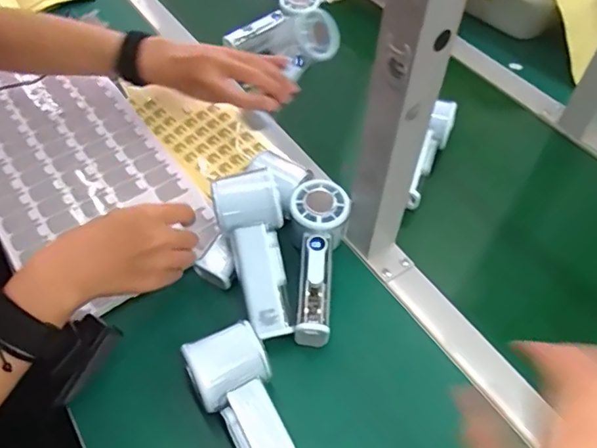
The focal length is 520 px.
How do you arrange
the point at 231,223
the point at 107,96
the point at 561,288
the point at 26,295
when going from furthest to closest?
1. the point at 561,288
2. the point at 107,96
3. the point at 231,223
4. the point at 26,295

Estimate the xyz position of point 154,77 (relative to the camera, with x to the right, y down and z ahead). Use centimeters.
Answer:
(-16.3, -16.5, 58.4)

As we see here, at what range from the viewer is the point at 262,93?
1.820 feet

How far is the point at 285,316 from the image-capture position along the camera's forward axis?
45.2 cm

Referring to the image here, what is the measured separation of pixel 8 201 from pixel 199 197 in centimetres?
20.4

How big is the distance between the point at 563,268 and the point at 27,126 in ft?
2.603

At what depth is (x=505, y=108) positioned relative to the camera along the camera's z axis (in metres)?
0.830

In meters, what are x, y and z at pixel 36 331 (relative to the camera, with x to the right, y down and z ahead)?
(-0.202, 0.083, 0.399)

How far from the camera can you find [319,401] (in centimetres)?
46.2

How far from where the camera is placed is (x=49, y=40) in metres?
0.592

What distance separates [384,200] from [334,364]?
0.520 feet

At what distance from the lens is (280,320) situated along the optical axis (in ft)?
1.474

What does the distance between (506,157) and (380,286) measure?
456mm

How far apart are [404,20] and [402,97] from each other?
5.6 cm

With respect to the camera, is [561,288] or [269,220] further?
[561,288]

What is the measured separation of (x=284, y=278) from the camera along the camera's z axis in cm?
46.5

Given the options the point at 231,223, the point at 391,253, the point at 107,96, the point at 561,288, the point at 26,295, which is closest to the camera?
the point at 26,295

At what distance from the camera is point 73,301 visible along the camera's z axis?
1.316ft

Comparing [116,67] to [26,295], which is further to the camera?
[116,67]

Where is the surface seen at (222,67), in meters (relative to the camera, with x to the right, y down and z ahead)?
(-0.080, -0.165, 0.549)

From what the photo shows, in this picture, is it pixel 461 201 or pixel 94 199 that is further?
pixel 461 201

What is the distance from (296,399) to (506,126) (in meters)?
0.597

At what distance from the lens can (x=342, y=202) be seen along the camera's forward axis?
50.7 cm
